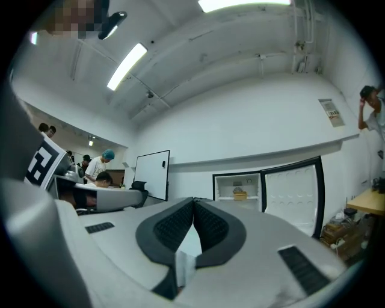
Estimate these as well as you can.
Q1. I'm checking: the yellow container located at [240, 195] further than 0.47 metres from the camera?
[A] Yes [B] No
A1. [A] Yes

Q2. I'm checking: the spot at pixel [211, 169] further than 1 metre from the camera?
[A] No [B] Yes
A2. [B] Yes

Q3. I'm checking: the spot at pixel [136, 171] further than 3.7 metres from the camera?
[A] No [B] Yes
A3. [A] No

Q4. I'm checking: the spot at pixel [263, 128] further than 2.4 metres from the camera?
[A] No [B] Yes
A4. [A] No

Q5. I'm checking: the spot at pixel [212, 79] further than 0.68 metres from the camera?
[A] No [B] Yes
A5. [B] Yes

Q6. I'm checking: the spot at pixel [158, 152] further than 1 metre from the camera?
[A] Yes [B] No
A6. [A] Yes

